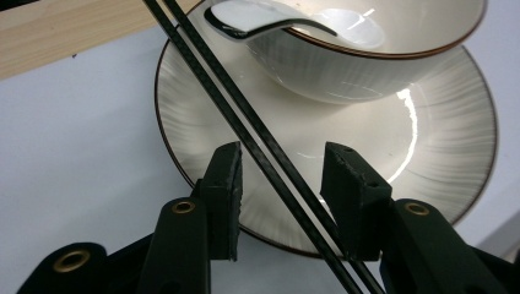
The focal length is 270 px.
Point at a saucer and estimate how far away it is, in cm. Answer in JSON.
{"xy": [421, 131], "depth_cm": 15.8}
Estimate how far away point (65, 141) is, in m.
0.155
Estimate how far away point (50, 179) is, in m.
0.147
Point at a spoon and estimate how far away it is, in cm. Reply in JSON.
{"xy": [243, 18], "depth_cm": 8.0}
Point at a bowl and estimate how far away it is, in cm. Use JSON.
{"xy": [336, 70], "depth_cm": 10.4}
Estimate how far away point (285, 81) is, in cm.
13.0
